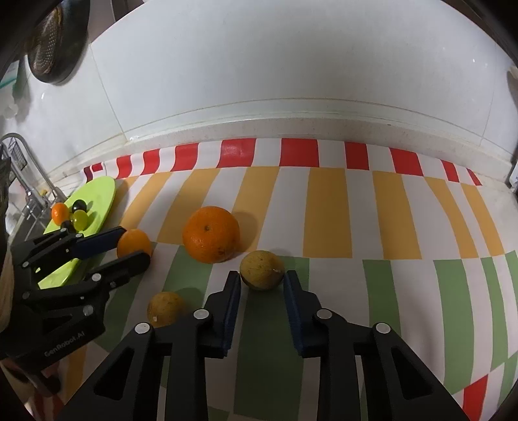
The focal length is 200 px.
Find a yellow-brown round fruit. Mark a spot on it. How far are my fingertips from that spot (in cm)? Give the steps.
Where the fingertips would meet: at (263, 277), depth ~ 12.9 cm
Yellow-brown round fruit: at (261, 270), depth ~ 11.4 cm
Forward = object depth - fingertip depth = 11.4 - 12.9 = -1.5 cm
Right of the fingertips ~ -0.1 cm
Down from the fingertips ~ -0.9 cm
Straight-line distance = sqrt(forward**2 + right**2 + down**2) = sqrt((-1.5)**2 + (-0.1)**2 + (-0.9)**2) = 1.8 cm
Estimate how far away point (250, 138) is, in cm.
22.8
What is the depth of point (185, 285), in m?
0.137
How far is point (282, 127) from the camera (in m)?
0.214
